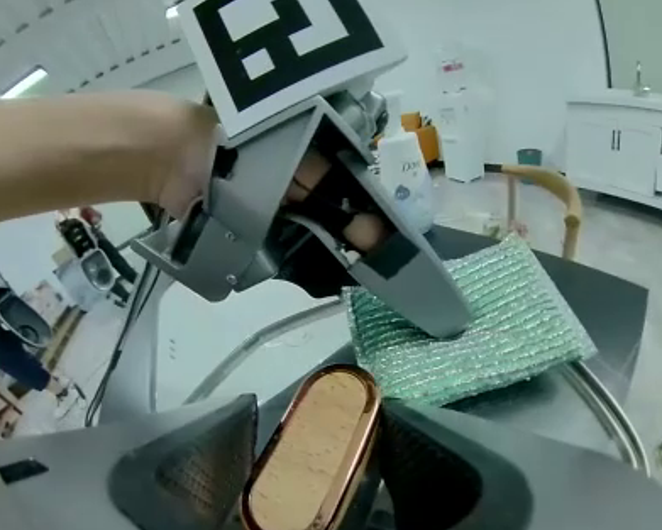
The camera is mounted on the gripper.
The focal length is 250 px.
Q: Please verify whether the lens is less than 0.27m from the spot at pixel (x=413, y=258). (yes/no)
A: yes
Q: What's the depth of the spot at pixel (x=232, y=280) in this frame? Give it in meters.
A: About 0.129m.
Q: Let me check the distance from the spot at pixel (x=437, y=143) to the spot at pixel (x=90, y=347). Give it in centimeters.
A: About 458.7cm.
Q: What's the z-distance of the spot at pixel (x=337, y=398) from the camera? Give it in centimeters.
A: Looks like 8.9cm.
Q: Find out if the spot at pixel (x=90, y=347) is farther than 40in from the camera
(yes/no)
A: yes
